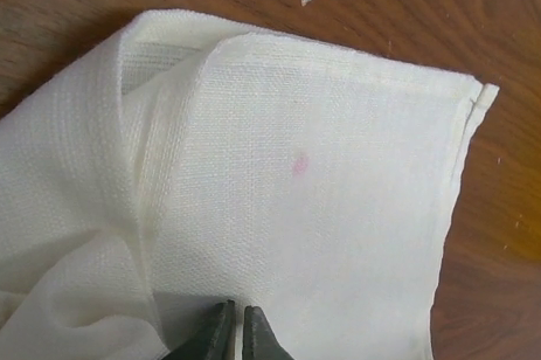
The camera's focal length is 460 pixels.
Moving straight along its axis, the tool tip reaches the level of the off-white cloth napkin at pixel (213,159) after 0.8 in.
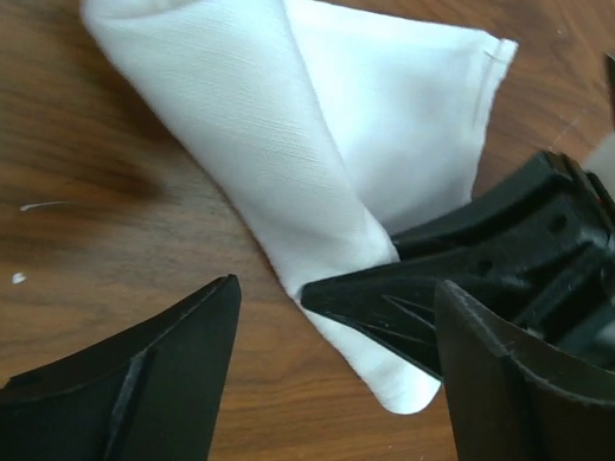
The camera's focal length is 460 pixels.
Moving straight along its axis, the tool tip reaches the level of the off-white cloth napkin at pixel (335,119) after 3.3 in.
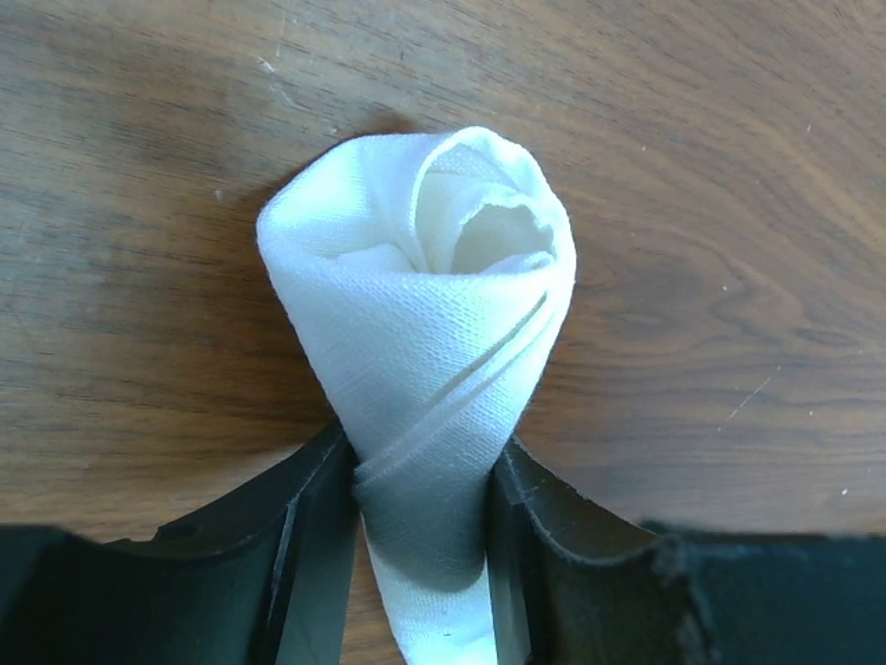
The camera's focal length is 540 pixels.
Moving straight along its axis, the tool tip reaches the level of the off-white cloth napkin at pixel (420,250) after 0.8 in.
